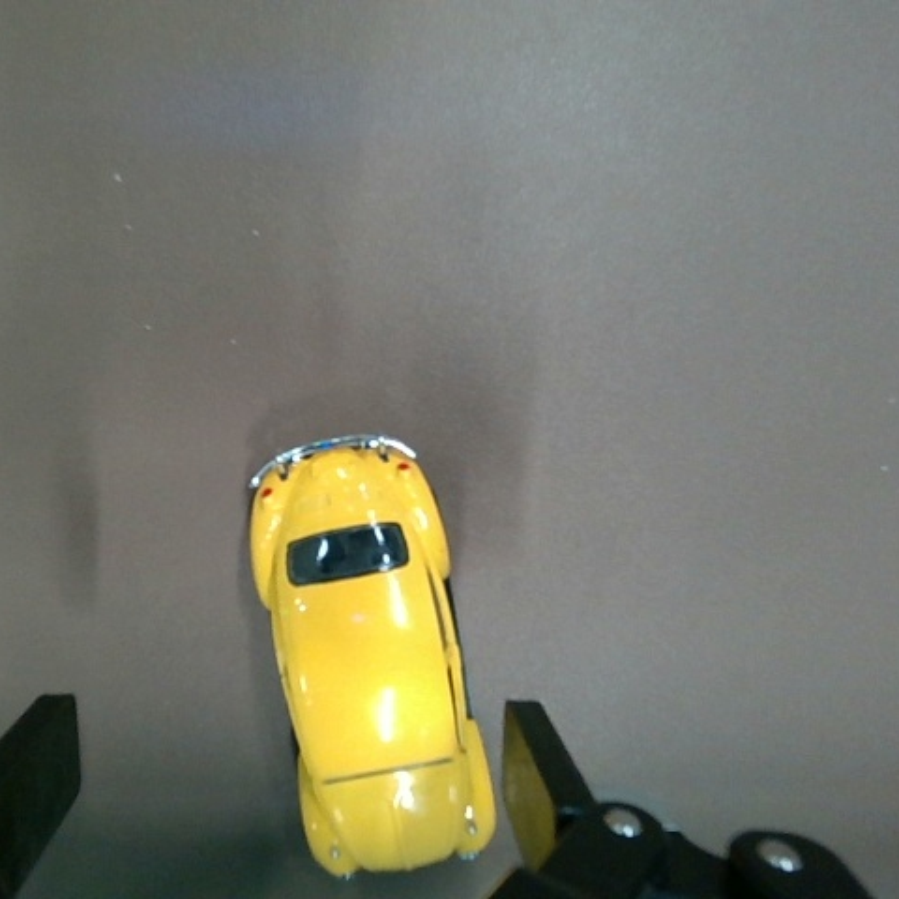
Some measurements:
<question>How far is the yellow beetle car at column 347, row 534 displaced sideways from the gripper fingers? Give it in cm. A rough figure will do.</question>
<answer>1 cm right, more or less.</answer>
